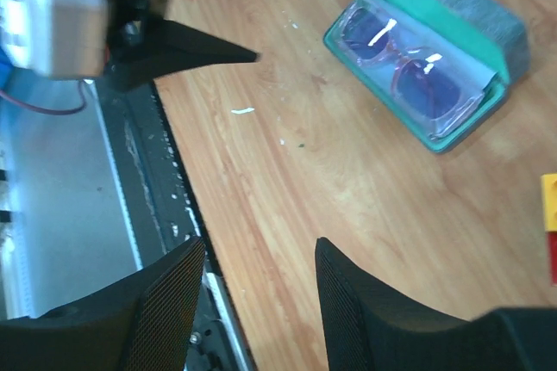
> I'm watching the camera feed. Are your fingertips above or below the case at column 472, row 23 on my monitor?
Below.
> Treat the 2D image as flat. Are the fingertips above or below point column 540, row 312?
Above.
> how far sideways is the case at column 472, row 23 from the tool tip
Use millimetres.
Right 121 millimetres.
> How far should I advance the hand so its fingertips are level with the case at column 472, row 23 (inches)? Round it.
Around 5 inches.
